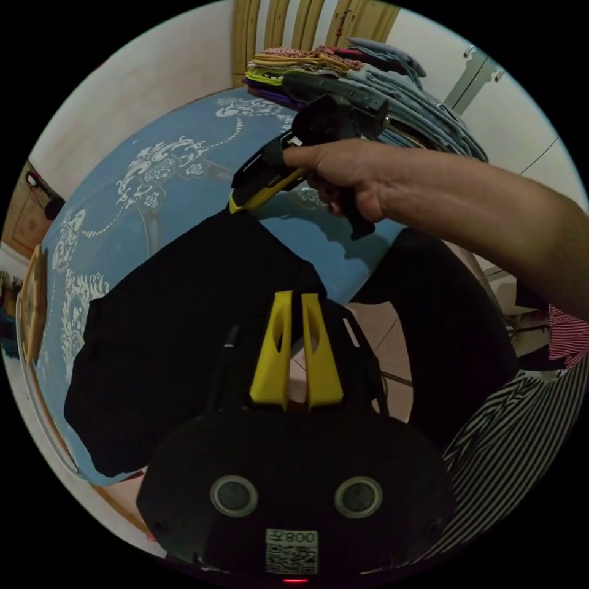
Of the spot at pixel (x=229, y=162) and the spot at pixel (x=441, y=270), is the latter farther from the camera? Answer in JSON.
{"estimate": false}
Say the depth of the spot at pixel (x=380, y=240). Use centimetres. Answer in JSON.
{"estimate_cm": 34.2}
The spot at pixel (x=262, y=216) from the spot at pixel (x=280, y=211), distance? Use centimetres. Answer in JSON.
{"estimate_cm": 3.9}
Length of the straight line joining the spot at pixel (x=441, y=270) and the spot at pixel (x=274, y=204)? Use centimetres. Answer in JSON.
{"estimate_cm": 36.4}
What distance separates the spot at pixel (x=280, y=211) from the camera? Use centimetres. Answer in JSON.
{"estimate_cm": 32.4}
How far away does the spot at pixel (x=262, y=216) sit from the point where this was shot? Use centimetres. Answer in JSON.
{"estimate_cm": 31.8}
Checking: how far is the spot at pixel (x=274, y=204) from my camera right now? Use centimetres. Answer in JSON.
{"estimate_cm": 32.6}
What is the distance between the camera and the spot at pixel (x=181, y=222)? Use centimetres. Answer in JSON.
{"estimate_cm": 29.8}
